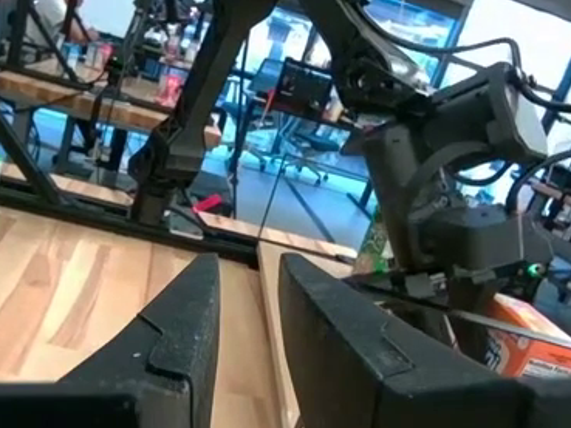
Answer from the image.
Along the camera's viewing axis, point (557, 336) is 40.4 cm out.
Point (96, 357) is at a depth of 6.3 cm.
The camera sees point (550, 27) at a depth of 477.7 cm.
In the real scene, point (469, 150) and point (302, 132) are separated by 376.5 cm, point to point.
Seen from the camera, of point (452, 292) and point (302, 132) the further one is point (302, 132).
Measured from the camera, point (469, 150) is 39.1 cm away.
